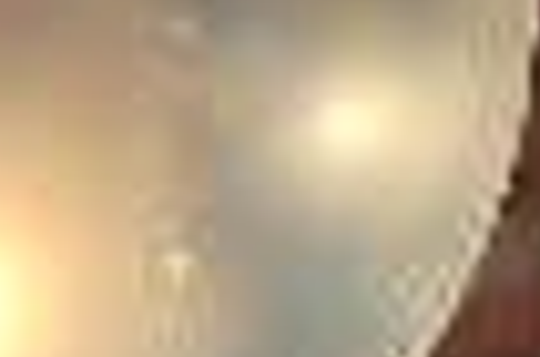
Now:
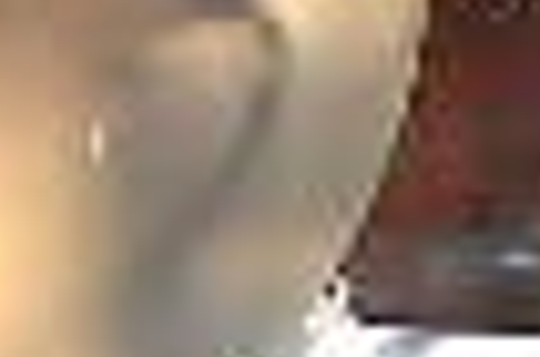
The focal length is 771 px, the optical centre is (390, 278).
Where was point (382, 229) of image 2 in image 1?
out of view
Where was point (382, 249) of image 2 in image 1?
out of view
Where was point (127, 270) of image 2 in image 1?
out of view
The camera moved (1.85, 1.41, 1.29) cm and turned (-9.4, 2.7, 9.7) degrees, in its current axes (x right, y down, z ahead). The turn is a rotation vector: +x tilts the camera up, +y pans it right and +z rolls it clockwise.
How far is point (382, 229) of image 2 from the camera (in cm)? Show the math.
Match in image 1: out of view, so can't triangulate
Depth: about 158.3 cm
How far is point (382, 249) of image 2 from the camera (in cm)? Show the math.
Match in image 1: out of view, so can't triangulate
Depth: about 158.5 cm
